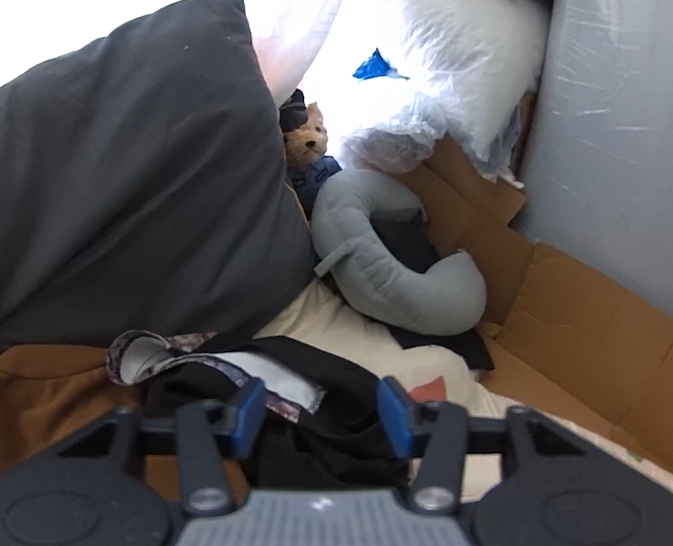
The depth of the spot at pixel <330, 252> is 0.524 m.
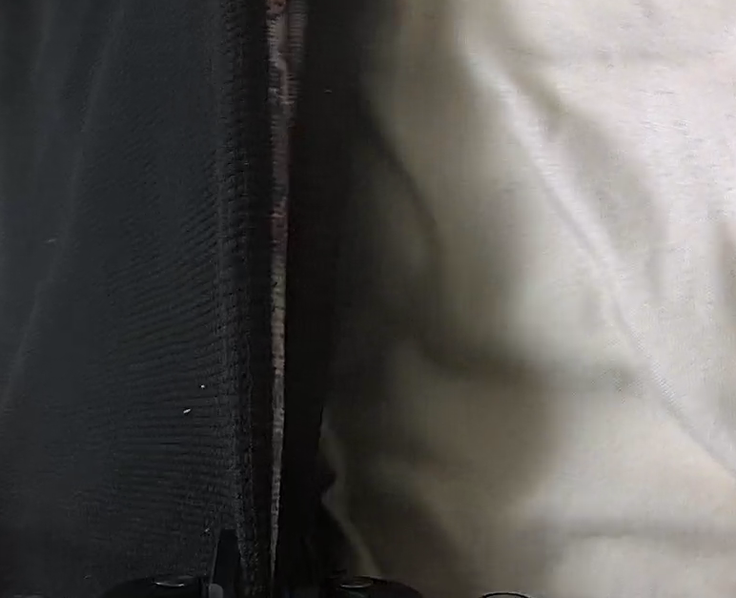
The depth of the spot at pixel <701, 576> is 0.098 m.
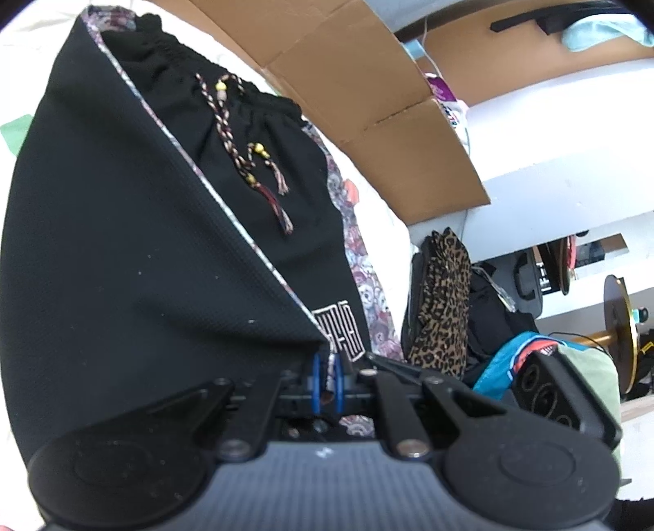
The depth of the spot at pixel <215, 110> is 0.266 m.
